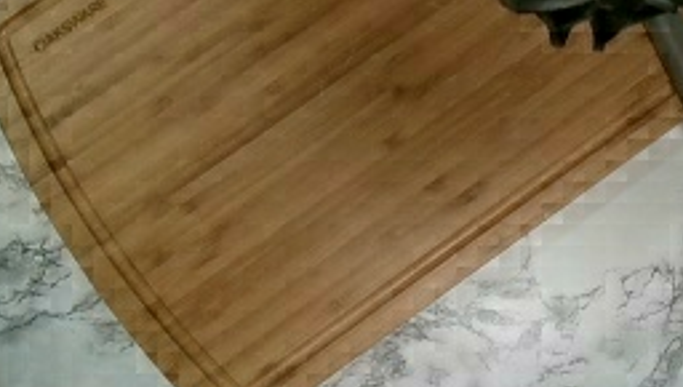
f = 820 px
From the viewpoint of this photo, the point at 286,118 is 48 cm away.
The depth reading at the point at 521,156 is 46 cm.
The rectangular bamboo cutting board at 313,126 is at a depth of 48 cm.
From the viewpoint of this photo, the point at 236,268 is 48 cm away.
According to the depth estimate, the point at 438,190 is 47 cm from the camera.
